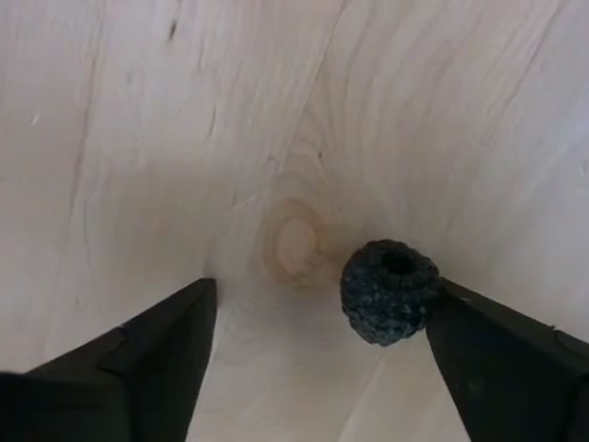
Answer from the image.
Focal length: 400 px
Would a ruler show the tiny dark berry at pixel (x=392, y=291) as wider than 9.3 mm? Yes.
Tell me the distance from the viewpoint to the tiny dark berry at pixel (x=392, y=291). 9.0 cm.
